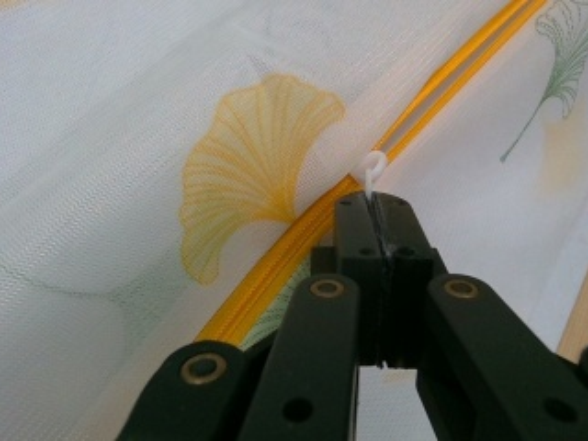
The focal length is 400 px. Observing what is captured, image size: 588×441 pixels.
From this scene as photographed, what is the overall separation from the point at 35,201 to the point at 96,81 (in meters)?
0.036

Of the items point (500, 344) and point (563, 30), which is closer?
point (500, 344)

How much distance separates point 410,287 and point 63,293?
8.5cm

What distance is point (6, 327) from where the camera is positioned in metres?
0.099

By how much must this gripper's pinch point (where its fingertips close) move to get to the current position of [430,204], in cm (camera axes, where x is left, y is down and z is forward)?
(-3.4, -0.8, 4.3)

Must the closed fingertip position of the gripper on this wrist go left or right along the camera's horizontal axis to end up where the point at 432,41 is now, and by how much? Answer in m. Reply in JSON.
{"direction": "right", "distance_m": 0.035}

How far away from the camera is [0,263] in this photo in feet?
0.329

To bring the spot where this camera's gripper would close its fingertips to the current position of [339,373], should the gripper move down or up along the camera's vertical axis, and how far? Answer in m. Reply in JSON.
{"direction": "down", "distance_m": 0.019}

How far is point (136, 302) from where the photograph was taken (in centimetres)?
11.2

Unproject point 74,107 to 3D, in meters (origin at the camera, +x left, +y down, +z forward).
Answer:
(0.058, -0.030, 0.112)

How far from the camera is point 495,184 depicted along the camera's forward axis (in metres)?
0.164

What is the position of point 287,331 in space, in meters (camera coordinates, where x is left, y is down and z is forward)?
(0.001, 0.017, 0.063)

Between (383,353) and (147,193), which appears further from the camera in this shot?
(147,193)

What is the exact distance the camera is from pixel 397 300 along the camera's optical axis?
8.1cm

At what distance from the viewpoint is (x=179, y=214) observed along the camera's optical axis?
4.64 inches

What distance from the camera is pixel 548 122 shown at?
6.95 inches

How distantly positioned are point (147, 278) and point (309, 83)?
0.263 ft

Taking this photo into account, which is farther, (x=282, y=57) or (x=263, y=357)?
(x=282, y=57)

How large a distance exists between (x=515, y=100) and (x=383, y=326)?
0.139 metres

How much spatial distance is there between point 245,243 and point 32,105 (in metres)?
0.065

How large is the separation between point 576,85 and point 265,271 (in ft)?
0.611

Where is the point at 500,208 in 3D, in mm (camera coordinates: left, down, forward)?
(-89, -5, 164)

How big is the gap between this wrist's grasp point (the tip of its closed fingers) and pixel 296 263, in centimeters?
2.1

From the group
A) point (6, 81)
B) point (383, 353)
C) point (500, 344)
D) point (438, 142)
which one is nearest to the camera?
point (500, 344)

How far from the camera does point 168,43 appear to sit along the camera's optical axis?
12.2 centimetres

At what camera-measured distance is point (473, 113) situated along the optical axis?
0.522ft

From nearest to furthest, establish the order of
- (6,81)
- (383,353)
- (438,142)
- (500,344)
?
(500,344)
(383,353)
(6,81)
(438,142)
